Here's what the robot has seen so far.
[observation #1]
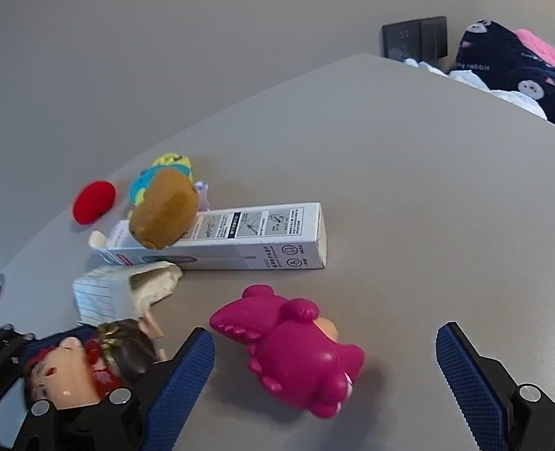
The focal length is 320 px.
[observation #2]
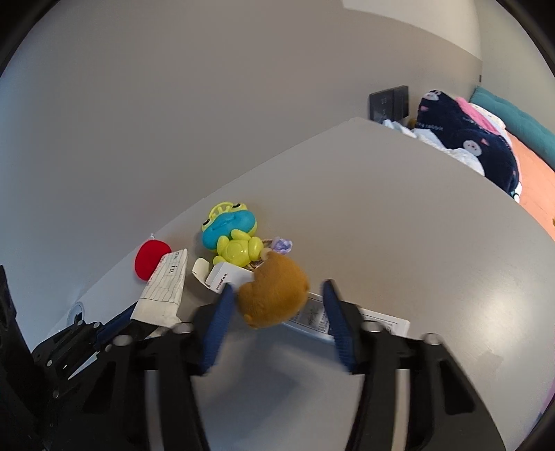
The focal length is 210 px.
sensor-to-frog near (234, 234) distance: 6.9 in
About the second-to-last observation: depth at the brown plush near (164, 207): 6.2 in
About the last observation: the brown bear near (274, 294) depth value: 4.0 in
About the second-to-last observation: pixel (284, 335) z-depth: 4.4 in
